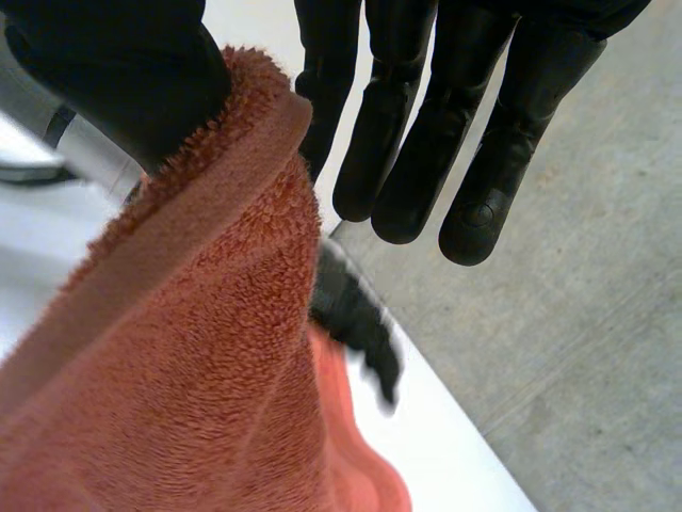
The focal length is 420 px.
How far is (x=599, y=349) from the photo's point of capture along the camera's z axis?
644 mm

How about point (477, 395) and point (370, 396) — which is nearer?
point (370, 396)

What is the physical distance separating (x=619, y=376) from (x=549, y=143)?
41.6 centimetres

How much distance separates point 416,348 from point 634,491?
39.3cm

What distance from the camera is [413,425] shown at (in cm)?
61.7

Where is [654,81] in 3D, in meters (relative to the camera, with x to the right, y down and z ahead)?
(0.521, -0.280, 0.682)

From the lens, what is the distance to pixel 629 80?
27.85 inches

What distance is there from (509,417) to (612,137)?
19.86 inches

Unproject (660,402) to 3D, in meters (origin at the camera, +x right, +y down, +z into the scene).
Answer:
(0.452, 0.210, 0.582)

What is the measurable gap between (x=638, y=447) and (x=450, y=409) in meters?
0.269

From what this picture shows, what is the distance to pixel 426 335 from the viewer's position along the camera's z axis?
0.838 meters

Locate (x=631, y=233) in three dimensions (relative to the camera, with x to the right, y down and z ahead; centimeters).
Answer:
(46.1, -3.1, 65.2)

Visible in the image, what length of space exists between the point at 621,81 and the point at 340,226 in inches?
25.10

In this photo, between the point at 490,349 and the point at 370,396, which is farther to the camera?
the point at 490,349

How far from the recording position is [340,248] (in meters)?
1.050

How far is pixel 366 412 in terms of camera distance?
56.8 cm

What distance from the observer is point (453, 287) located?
827mm

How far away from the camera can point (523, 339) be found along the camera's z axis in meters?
0.719

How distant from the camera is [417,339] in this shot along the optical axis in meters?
0.850

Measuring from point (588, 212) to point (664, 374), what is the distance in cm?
26.8
